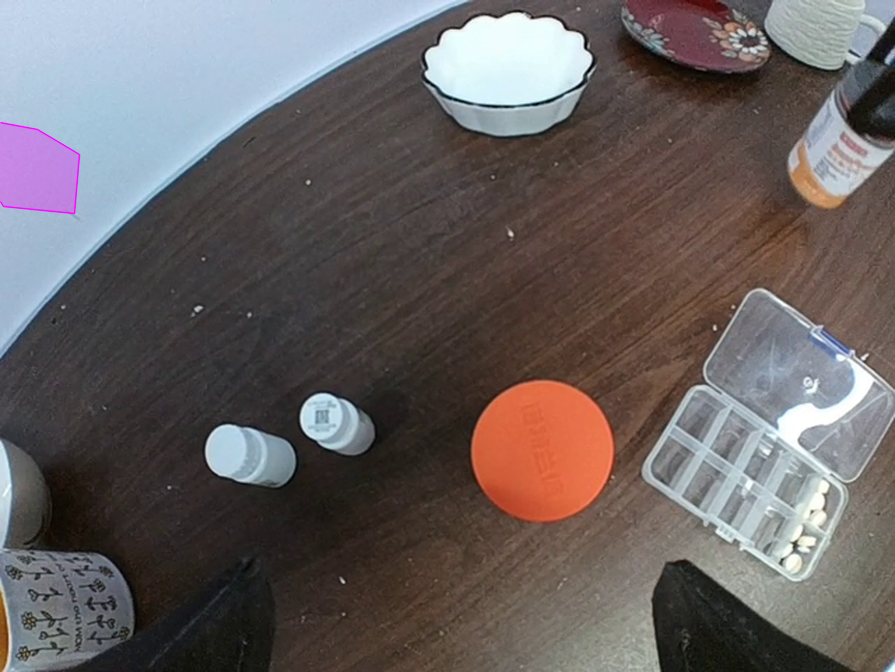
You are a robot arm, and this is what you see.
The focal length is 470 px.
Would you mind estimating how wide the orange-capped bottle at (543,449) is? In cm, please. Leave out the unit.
5.1
